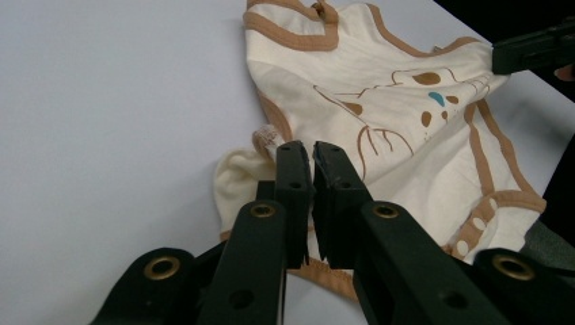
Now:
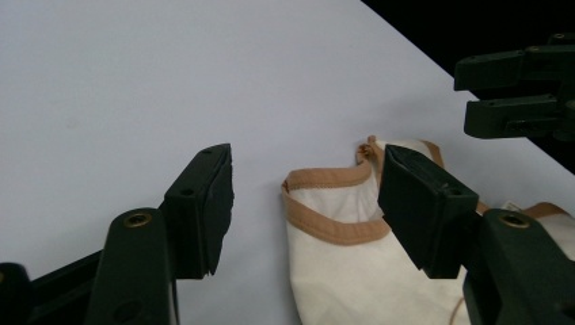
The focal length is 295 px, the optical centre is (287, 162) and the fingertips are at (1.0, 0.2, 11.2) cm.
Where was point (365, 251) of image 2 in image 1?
[308, 57]
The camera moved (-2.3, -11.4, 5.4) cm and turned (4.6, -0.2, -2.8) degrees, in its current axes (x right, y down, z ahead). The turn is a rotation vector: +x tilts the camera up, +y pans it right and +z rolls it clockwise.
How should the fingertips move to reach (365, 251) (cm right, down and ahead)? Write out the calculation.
In image 1: (308, 57)
Lens distortion: small
With the camera's turn undone = (308, 57) rotated by (-4.6, 0.2, 2.8) degrees = (313, 84)
Disparity in y = 84 - 251 = -167 px
Pixels from centre = 84 - 162 = -78 px
Depth = (focal length * move down - pixels from centre * move ahead) / disparity = (295 * (-11.4) - (-78) * 5.4) / (-167) = (-3363 - (-421.2)) / (-167) = -2941.8 / (-167) = 17.6 cm
Right of the camera = (x - centre x) * depth / focal length = (365 - 287) * 17.6 / 295 = 4.7 cm
Down from the camera = (y - centre y) * depth / focal length = (251 - 162) * 17.6 / 295 = 5.3 cm
Offset = (right, down, depth) - fingertips = (4.7, 5.3, 17.6) - (1.0, 0.2, 11.2) = (3.7, 5.1, 6.4) cm
Between the fingers? no
